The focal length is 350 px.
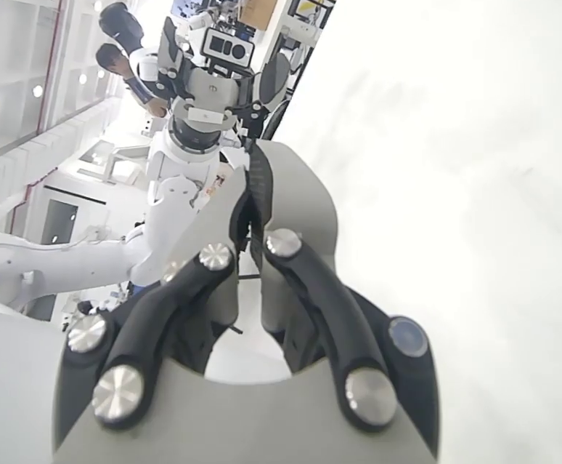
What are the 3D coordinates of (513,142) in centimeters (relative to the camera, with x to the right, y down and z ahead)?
(14.9, -6.0, 21.4)

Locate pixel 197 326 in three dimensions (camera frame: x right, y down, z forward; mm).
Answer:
(-20, 22, 84)

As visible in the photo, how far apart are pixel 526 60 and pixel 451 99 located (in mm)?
59

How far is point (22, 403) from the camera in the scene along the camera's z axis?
34.3 cm

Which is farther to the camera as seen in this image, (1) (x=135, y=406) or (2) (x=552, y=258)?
(2) (x=552, y=258)

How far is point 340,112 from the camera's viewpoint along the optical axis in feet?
1.496

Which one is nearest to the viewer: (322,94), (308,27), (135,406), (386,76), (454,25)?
(135,406)

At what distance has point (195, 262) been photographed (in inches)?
3.32

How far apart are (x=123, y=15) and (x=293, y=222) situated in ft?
6.498

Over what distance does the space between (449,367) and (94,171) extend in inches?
242.83

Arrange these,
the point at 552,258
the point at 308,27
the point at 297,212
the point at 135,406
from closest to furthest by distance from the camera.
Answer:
the point at 135,406 → the point at 297,212 → the point at 552,258 → the point at 308,27

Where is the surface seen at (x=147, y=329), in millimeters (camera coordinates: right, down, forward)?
(-28, 20, 73)

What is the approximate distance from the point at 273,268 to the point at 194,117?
0.298m

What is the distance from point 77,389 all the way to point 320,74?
23.87 inches

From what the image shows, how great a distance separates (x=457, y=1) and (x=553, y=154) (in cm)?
19.3

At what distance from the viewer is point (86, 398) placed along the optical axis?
0.222ft

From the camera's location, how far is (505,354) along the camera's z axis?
199mm

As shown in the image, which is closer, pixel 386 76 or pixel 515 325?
pixel 515 325

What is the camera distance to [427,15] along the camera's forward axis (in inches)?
12.66

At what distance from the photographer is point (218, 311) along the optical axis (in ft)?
0.287

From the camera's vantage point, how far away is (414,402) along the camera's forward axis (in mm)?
70

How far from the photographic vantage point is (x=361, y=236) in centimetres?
34.0

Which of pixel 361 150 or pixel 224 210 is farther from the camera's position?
pixel 361 150
